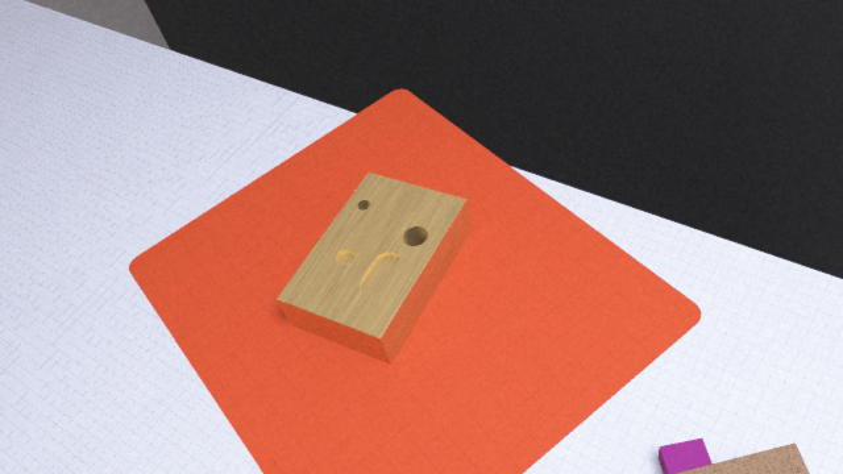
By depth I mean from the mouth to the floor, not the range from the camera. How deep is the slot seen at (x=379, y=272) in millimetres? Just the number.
5
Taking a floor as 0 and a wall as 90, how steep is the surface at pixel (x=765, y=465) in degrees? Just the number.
9
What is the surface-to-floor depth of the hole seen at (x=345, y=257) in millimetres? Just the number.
7
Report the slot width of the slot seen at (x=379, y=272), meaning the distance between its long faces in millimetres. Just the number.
26
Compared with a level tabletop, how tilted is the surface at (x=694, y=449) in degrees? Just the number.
0
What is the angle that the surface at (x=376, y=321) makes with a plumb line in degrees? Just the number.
90
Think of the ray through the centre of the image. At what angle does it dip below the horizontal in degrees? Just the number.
49
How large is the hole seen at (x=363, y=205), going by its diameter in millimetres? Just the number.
14
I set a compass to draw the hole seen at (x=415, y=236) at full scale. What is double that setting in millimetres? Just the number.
26
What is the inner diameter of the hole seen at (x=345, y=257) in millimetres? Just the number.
20
